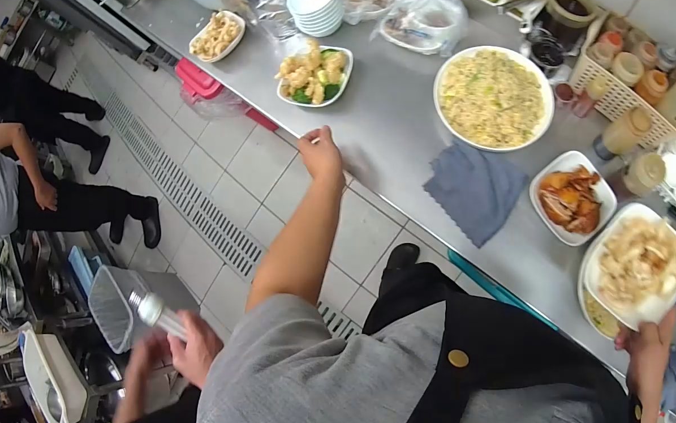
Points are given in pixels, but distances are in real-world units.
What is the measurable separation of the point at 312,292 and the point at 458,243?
302mm

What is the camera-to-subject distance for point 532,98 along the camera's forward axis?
56.2cm

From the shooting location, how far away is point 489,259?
596 mm

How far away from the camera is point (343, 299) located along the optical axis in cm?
146.2

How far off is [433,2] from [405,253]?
0.955 m

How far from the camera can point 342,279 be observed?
4.851ft

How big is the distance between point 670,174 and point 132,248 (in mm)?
2459

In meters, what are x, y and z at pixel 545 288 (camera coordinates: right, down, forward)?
(0.397, 0.150, 0.574)

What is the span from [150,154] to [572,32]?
2.214m

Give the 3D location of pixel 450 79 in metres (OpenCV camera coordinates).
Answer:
(0.213, -0.263, 0.627)

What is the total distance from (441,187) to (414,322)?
408mm

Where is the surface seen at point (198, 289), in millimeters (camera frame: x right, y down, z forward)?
(-752, 397, 1713)

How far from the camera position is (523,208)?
1.911 feet

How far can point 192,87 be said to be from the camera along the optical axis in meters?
1.202

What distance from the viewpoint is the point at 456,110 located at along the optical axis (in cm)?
61.2

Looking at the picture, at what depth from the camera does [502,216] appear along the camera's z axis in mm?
586

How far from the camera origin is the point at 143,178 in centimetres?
194.1

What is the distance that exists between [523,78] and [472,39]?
7.21 inches
